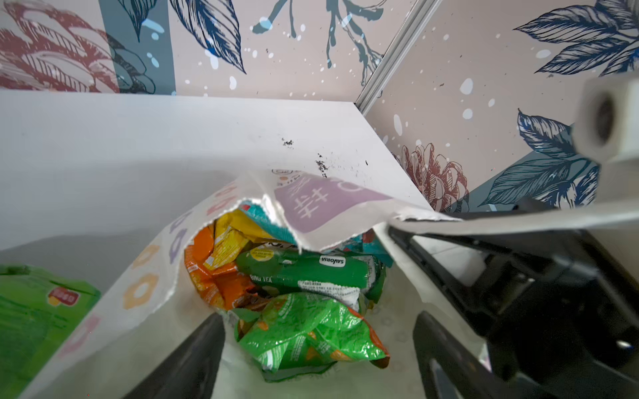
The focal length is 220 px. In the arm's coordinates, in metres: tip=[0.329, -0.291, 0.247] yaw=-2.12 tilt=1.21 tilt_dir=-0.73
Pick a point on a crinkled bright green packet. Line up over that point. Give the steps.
Crinkled bright green packet: at (311, 331)
Where the gripper would land: (229, 369)
Error right in the picture ≈ 0.042 m
Error up in the picture ≈ 0.018 m
Picture right, in the arm's axes = (cos(yaw), sin(yaw)) = (cos(-2.12), sin(-2.12)) = (-0.522, -0.853)
Picture up, in the arm's axes = (-sin(yaw), cos(yaw)) = (0.853, -0.522)
Move = error right × picture right + error up × picture up = 0.042 × (-0.522, -0.853) + 0.018 × (0.853, -0.522) = (-0.007, -0.045) m
Goal = tip + move = (0.329, -0.291) + (-0.007, -0.045) = (0.322, -0.336) m
Distance to move = √((-0.007)² + (-0.045)²) = 0.046 m
Lined up before the move (within 0.02 m)? 0.046 ≥ 0.02, so no
